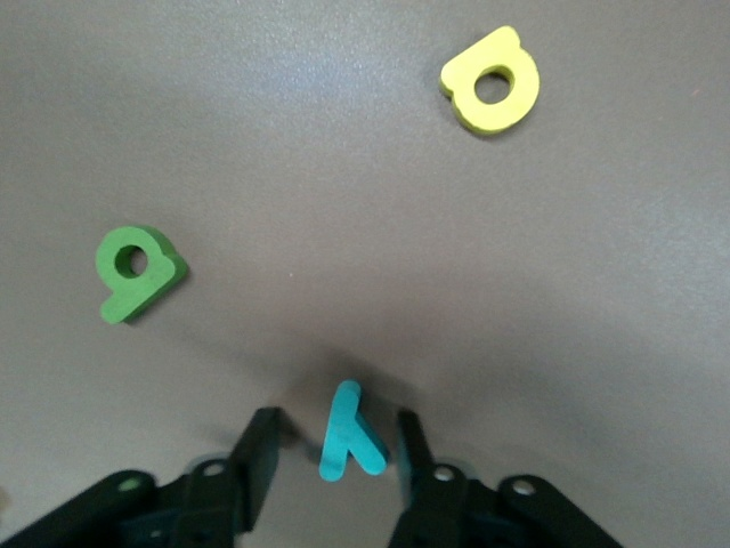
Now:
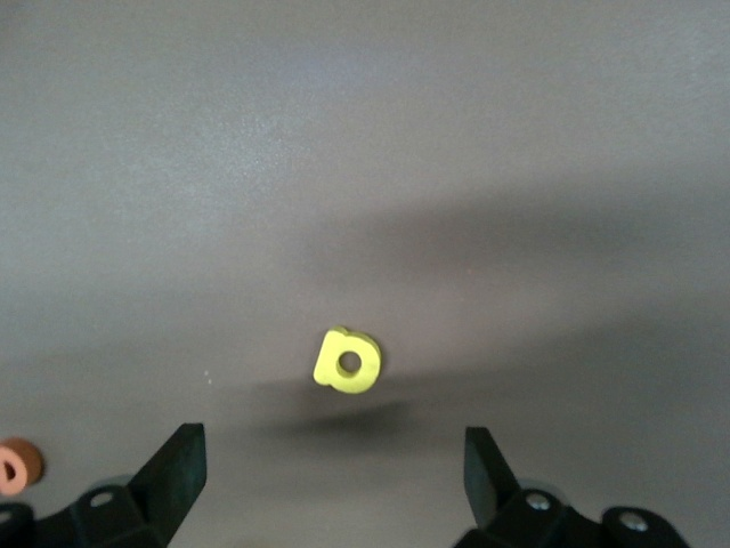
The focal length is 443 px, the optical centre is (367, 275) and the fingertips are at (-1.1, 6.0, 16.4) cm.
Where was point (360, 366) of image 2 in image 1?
[504, 98]
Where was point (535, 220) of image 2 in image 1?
out of view
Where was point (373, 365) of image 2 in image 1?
[522, 103]
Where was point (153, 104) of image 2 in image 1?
out of view
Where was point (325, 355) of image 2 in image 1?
[469, 59]
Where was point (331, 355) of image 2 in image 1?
[477, 63]
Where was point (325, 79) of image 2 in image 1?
out of view
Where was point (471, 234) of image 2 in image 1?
out of view
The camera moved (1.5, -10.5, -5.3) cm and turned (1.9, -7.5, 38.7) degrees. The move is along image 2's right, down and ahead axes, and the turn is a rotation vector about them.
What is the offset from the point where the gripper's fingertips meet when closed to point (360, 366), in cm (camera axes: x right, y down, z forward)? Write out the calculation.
In image 1: (504, 98)
Lens distortion: small
Without the rotation = (504, 98) rotated by (-1.9, 7.5, -38.7) degrees = (422, 43)
Shift in y = 43 - 366 = -323 px
Pixels from centre = 43 - 275 = -232 px
Depth = (focal length * move down - pixels from centre * move ahead) / shift = (443 * (-10.5) - (-232) * (-5.3)) / (-323) = (-4651.5 - 1229.6) / (-323) = -5881.1 / (-323) = 18.2 cm
Right of the camera = (x - centre x) * depth / focal length = (360 - 367) * 18.2 / 443 = -0.3 cm
Down from the camera = (y - centre y) * depth / focal length = (366 - 275) * 18.2 / 443 = 3.7 cm
Offset = (right, down, depth) - fingertips = (-0.3, 3.7, 18.2) - (-1.1, 6.0, 16.4) = (0.8, -2.3, 1.8) cm
If I closed now, would that point be between the fingertips? no
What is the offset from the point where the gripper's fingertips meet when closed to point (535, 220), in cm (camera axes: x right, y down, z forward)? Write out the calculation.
In image 1: out of view, so can't triangulate
Depth ≈ 17.0 cm
Right of the camera = (x - centre x) * depth / focal length = (535 - 367) * 17.0 / 443 = 6.4 cm
Down from the camera = (y - centre y) * depth / focal length = (220 - 275) * 17.0 / 443 = -2.1 cm
Offset = (right, down, depth) - fingertips = (6.4, -2.1, 17.0) - (-1.1, 6.0, 16.4) = (7.5, -8.1, 0.6) cm
If I closed now, would that point be between the fingertips? no
